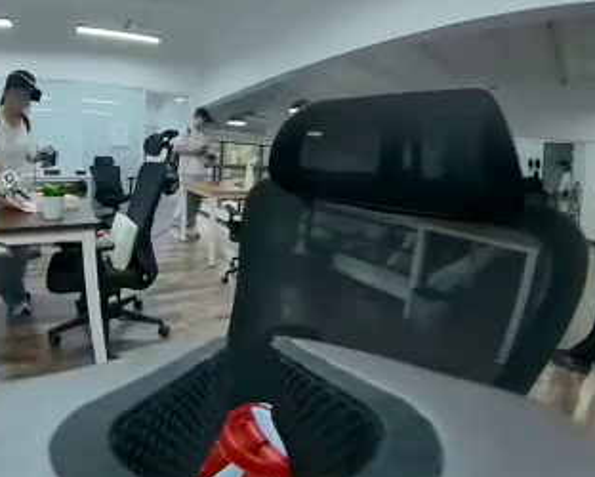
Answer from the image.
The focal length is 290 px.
The camera is separated from pixel (327, 60) by 8.6 feet.
Taking pixel (195, 332) as the reference, pixel (79, 153) is farther away by 7.0 feet.
A straight line from pixel (494, 231) to pixel (195, 332) would be 5.6 feet long.
For pixel (164, 252) versus pixel (4, 195), the deeper object is pixel (164, 252).
The camera sees pixel (494, 231) at a depth of 1.0 feet.
